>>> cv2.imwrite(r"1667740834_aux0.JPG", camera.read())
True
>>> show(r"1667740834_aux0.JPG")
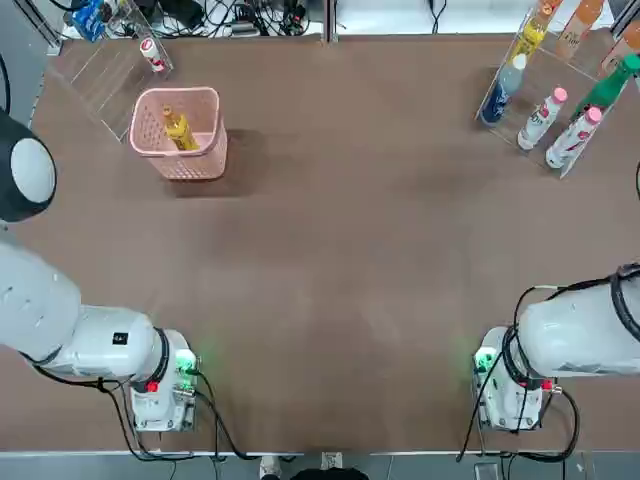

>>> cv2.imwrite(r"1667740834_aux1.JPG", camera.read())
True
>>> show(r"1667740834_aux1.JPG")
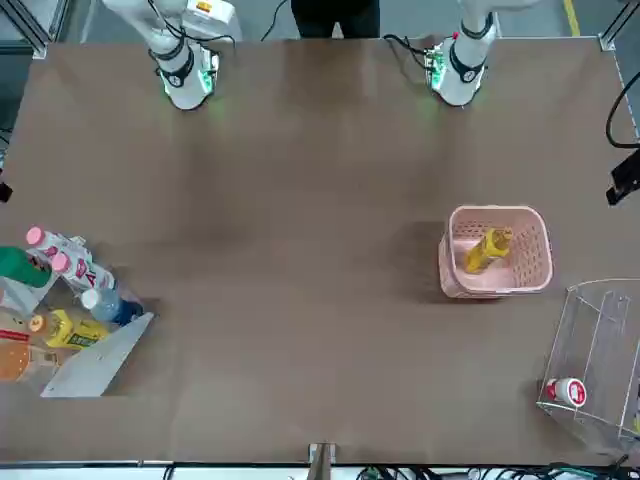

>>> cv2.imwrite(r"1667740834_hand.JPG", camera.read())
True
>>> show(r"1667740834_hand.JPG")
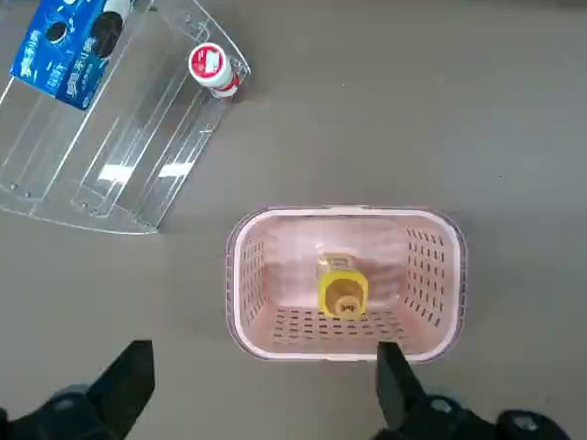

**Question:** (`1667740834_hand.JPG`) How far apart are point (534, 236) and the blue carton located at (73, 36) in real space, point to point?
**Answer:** 71.5 centimeters

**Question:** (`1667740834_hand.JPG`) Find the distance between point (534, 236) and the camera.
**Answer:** 64.6 centimeters

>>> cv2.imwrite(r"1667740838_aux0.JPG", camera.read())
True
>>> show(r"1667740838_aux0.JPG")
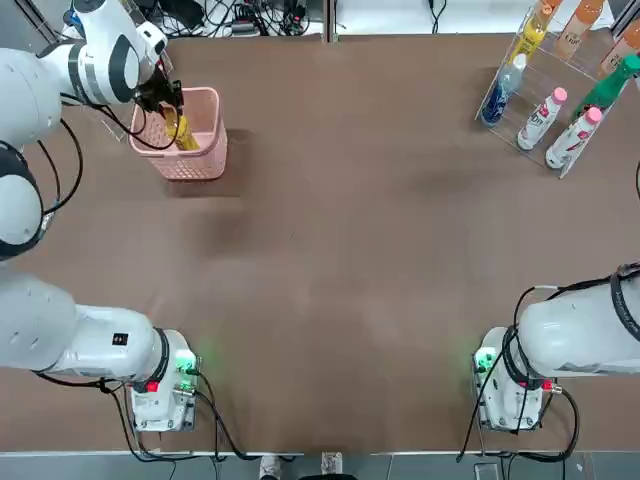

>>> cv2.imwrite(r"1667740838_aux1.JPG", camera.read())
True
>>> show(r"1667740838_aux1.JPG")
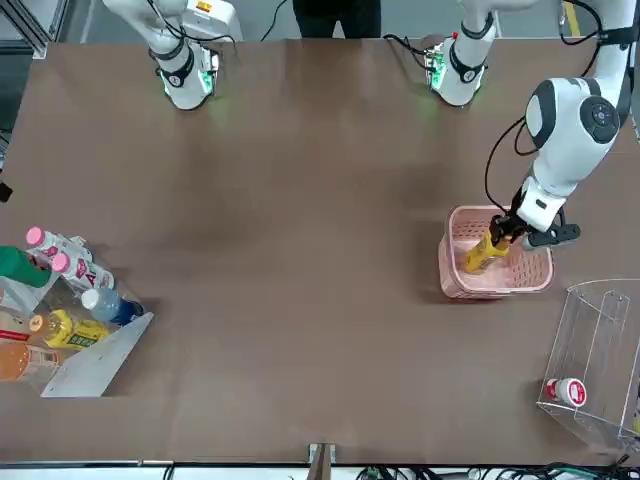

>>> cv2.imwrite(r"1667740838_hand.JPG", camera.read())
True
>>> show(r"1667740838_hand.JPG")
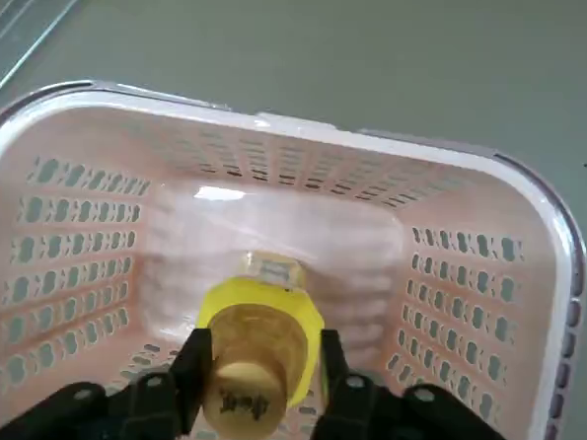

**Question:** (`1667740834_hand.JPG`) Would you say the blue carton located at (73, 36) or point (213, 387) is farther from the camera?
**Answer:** point (213, 387)

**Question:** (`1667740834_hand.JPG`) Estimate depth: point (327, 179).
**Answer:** 64.9 centimeters

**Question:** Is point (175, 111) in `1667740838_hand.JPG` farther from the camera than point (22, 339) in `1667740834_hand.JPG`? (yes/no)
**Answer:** no

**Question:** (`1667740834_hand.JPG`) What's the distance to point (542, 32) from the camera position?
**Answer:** 62.5 centimeters

